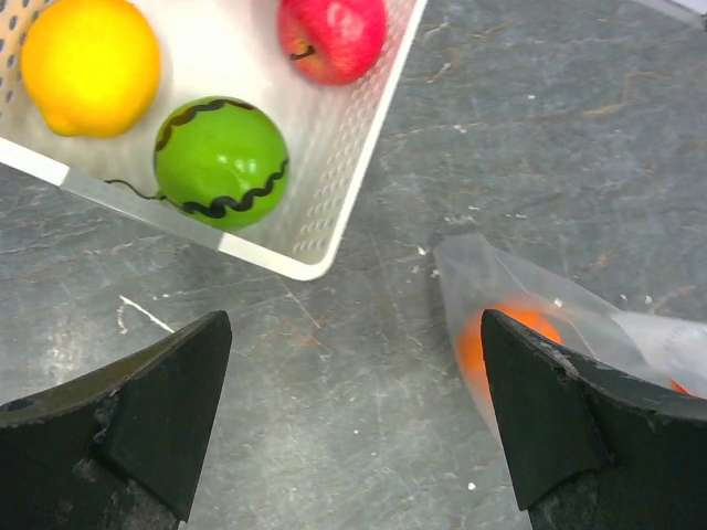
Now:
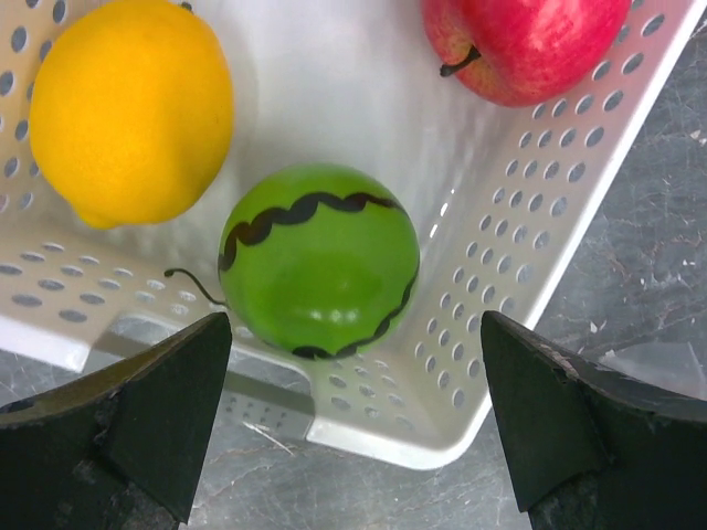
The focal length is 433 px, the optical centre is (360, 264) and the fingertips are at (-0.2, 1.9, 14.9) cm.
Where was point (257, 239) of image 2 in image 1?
[187, 120]
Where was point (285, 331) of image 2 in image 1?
[206, 181]
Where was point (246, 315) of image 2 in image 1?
[176, 182]
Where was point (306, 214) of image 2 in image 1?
[218, 106]
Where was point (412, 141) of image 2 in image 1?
[280, 113]
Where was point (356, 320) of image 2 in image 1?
[253, 168]
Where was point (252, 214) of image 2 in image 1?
[182, 111]
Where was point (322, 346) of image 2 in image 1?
[230, 195]
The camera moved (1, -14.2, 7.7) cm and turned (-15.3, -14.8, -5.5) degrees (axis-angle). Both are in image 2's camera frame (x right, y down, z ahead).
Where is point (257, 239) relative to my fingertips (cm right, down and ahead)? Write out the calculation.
Same point in image 1: (187, 120)
Lens distortion: small
Without the rotation = (187, 120) rotated by (15.3, 14.8, 5.5) degrees = (314, -22)
Parallax in y = -22 - 239 = -261 px
Pixels from centre = -22 - 264 = -286 px
Depth = (focal length * move down - pixels from centre * move ahead) / parallax = (433 * (-14.2) - (-286) * 7.7) / (-261) = (-6148.6 - (-2202.2)) / (-261) = -3946.4 / (-261) = 15.1 cm
Right of the camera = (x - centre x) * depth / focal length = (257 - 360) * 15.1 / 433 = -3.6 cm
Down from the camera = (y - centre y) * depth / focal length = (239 - 264) * 15.1 / 433 = -0.9 cm
From the fingertips = (right, down, depth) - fingertips = (-3.6, -0.9, 15.1) - (-0.2, 1.9, 14.9) = (-3.4, -2.8, 0.2) cm
If I closed now, would that point be between the fingertips? no
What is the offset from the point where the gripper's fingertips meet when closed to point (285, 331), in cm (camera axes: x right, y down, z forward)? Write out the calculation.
Same point in image 1: (206, 181)
Lens distortion: small
Without the rotation = (206, 181) rotated by (15.3, 14.8, 5.5) degrees = (330, 50)
Parallax in y = 50 - 331 = -281 px
Pixels from centre = 50 - 264 = -214 px
Depth = (focal length * move down - pixels from centre * move ahead) / parallax = (433 * (-14.2) - (-214) * 7.7) / (-281) = (-6148.6 - (-1647.8)) / (-281) = -4500.8 / (-281) = 16.0 cm
Right of the camera = (x - centre x) * depth / focal length = (285 - 360) * 16.0 / 433 = -2.8 cm
Down from the camera = (y - centre y) * depth / focal length = (331 - 264) * 16.0 / 433 = 2.5 cm
From the fingertips = (right, down, depth) - fingertips = (-2.8, 2.5, 16.0) - (-0.2, 1.9, 14.9) = (-2.6, 0.6, 1.1) cm
If I closed now, would that point be between the fingertips? maybe
